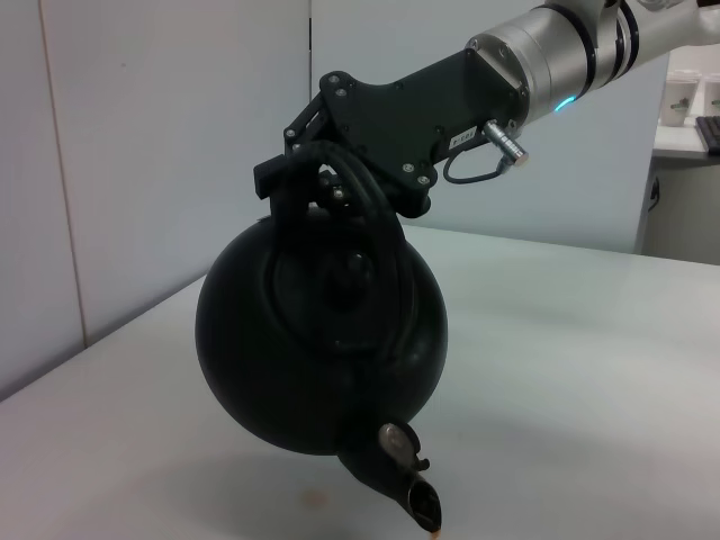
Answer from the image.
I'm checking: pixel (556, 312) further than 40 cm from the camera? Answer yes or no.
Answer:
yes
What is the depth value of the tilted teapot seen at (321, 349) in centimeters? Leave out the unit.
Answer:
29.1
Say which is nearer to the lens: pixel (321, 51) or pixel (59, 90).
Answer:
pixel (59, 90)
